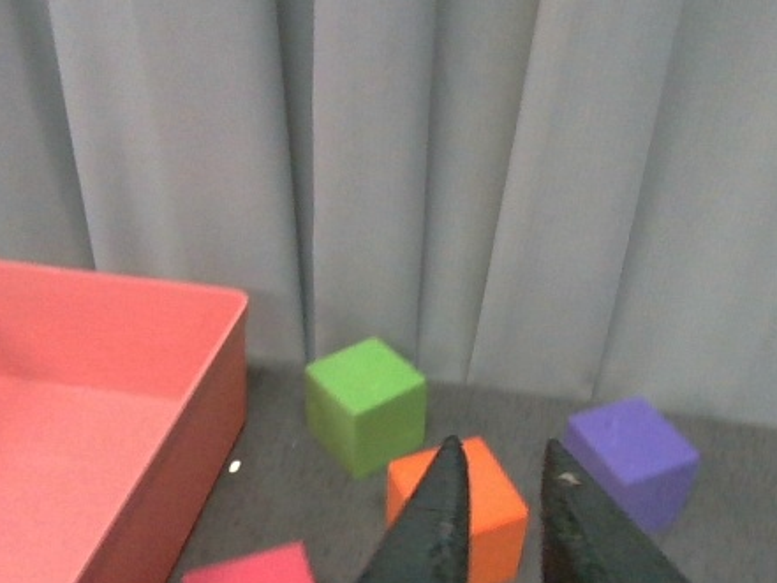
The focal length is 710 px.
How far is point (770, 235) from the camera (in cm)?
46.2
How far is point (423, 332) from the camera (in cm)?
55.4
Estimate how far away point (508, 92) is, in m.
0.43
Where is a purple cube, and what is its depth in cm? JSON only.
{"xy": [640, 460], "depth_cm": 42.0}
